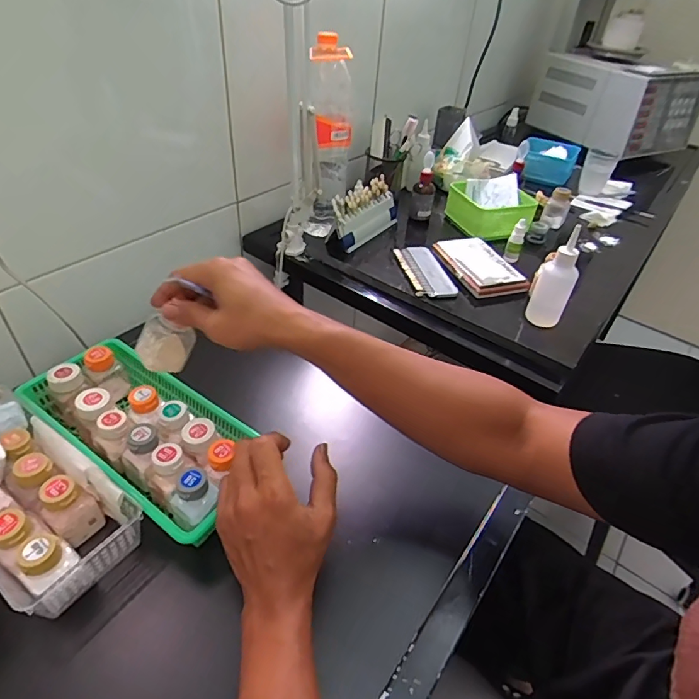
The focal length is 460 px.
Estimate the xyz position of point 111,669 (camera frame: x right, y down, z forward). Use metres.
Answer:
(-0.337, 0.452, 0.653)

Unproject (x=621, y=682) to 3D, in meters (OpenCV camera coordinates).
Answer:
(0.298, 0.365, 0.507)

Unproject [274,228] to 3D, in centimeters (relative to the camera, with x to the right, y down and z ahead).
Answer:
(-14.1, -22.8, 87.2)

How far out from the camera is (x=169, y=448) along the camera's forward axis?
1.530 feet

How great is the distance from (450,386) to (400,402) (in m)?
0.050

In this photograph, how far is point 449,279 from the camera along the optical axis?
2.477 feet

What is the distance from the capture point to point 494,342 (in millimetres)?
671

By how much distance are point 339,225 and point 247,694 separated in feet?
2.120

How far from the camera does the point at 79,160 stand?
1086 mm

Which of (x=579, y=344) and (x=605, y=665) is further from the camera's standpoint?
(x=579, y=344)

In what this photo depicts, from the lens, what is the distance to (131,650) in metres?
0.683

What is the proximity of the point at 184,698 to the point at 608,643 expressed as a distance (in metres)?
0.589

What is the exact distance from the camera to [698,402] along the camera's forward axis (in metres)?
1.085

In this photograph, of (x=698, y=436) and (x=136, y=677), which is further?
(x=136, y=677)

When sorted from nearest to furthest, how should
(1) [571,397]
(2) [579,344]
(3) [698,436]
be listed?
1. (3) [698,436]
2. (2) [579,344]
3. (1) [571,397]

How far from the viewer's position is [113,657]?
66.3 cm

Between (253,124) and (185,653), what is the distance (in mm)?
845

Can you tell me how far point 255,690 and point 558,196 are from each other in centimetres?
94.5

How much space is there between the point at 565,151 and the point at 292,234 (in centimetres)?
81.0

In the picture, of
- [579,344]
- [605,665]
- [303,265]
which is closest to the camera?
[605,665]

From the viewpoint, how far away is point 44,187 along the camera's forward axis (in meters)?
1.111

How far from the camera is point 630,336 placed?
2255 mm

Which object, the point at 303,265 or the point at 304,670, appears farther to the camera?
the point at 303,265
